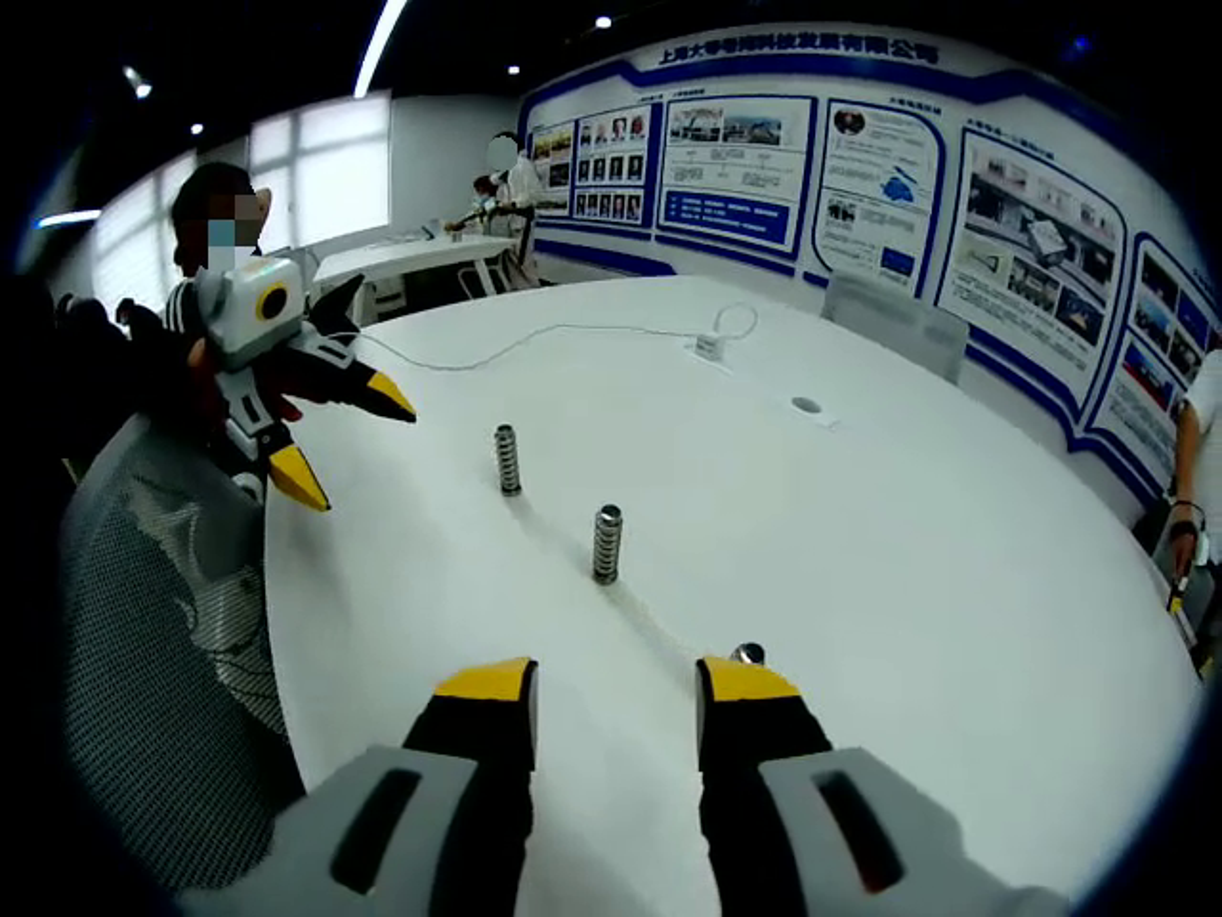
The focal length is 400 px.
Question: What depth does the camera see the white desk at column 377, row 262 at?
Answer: Looks like 1635 millimetres.

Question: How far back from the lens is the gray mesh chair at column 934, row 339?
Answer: 775 millimetres from the camera.

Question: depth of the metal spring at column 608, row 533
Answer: 223 millimetres or so.

